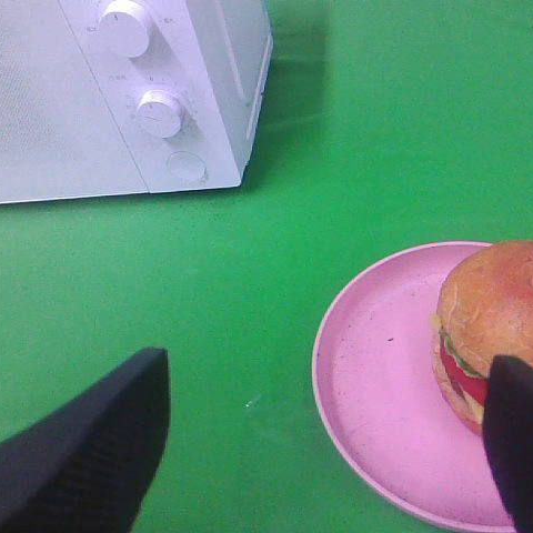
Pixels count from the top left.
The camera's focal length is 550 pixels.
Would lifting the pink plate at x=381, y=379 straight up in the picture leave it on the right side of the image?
Yes.
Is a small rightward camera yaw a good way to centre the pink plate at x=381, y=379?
Yes.
